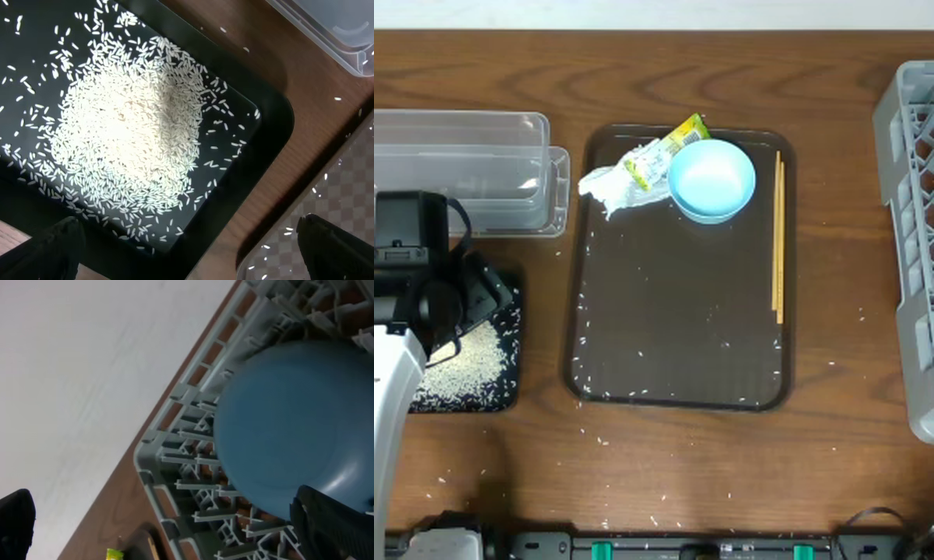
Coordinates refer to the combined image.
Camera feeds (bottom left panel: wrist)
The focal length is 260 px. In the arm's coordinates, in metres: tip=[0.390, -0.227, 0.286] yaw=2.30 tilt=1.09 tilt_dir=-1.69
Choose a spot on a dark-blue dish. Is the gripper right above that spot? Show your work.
Dark-blue dish: pixel (315, 420)
Spot straight below the gripper: (353, 502)
Gap right in the image ~ -0.011 m
Gap up in the image ~ 0.070 m
Image right, in the arm's axes = (cos(yaw), sin(yaw)) = (cos(2.30), sin(2.30)) = (-0.666, 0.746)
Image up, in the arm's axes = (-sin(yaw), cos(yaw)) = (-0.746, -0.666)
Move = gap right * image right + gap up * image up = -0.011 * (-0.666, 0.746) + 0.070 * (-0.746, -0.666) = (-0.045, -0.055) m
New position = tip + move = (0.390, -0.227) + (-0.045, -0.055) = (0.345, -0.282) m
Distance to move = sqrt((-0.045)**2 + (-0.055)**2) = 0.071 m
Lined up (within 0.02 m)? 0.071 >= 0.02, so no
